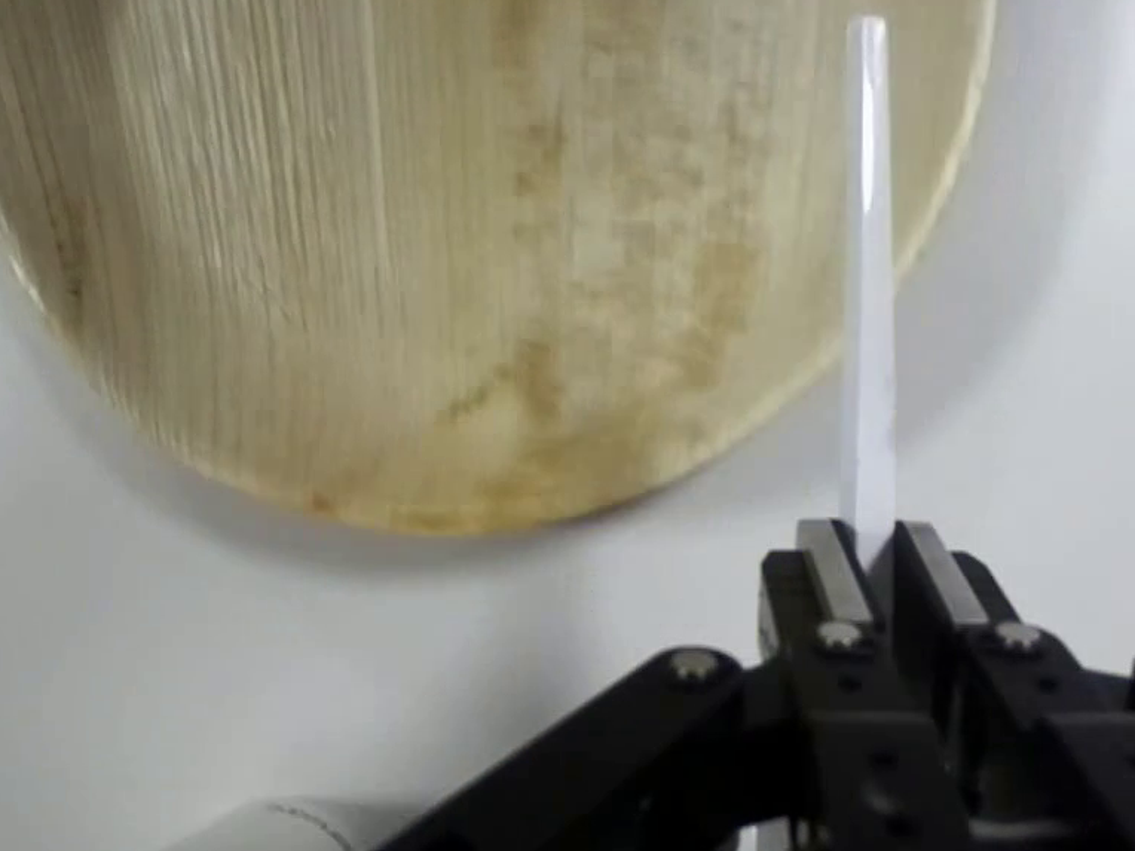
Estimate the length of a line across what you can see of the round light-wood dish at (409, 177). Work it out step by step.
Actual span ≈ 22.4 cm
Edges: (2, 233), (924, 233)
Span in pixels = 924 − 2 = 922 px
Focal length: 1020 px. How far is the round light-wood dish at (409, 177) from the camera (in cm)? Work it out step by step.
Depth = focal length × actual span / span in pixels = 1020 × 22.4 / 922 = 24.8 cm
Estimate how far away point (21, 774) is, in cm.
28.6
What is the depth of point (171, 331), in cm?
25.8
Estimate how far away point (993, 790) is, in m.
0.118
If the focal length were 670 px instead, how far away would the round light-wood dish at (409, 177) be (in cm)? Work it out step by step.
Depth = focal length × actual span / span in pixels = 670 × 22.4 / 922 = 16.3 cm
